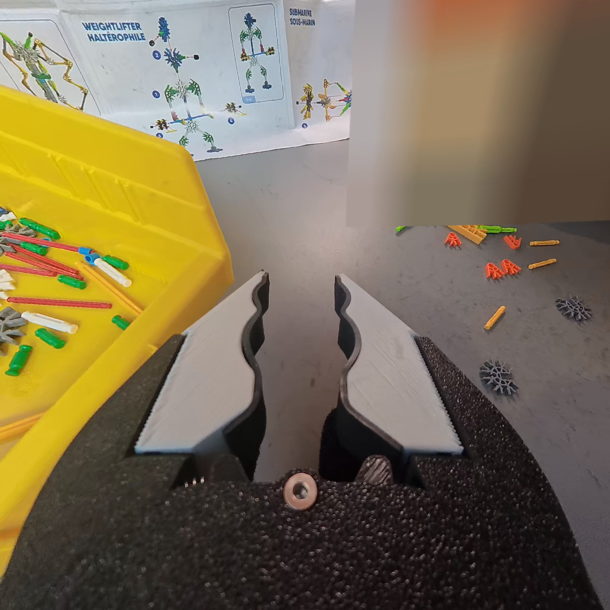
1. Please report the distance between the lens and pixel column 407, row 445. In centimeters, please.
6 centimeters
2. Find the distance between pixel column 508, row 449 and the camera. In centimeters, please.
6 centimeters
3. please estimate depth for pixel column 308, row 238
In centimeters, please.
25 centimeters
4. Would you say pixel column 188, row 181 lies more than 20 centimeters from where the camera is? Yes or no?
no
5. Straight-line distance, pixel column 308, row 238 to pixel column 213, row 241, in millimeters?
106 millimeters
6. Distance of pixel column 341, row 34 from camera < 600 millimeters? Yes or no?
yes
